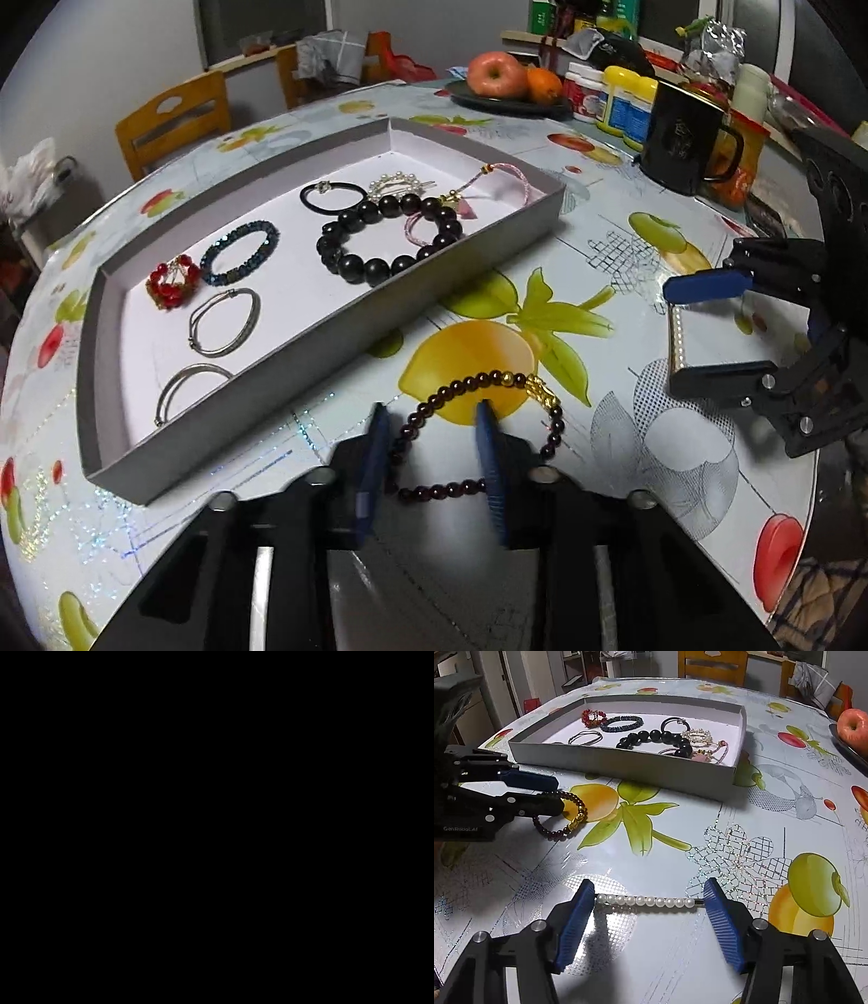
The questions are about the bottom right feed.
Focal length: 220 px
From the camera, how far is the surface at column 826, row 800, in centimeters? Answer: approx. 17.9 centimeters
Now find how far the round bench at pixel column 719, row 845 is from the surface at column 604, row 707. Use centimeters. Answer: approx. 34.3 centimeters
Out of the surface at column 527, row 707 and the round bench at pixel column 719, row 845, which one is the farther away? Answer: the surface at column 527, row 707
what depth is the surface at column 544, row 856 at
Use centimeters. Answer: approx. 15.3 centimeters
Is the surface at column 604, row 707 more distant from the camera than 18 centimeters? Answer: yep
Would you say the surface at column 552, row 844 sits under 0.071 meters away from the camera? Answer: nope
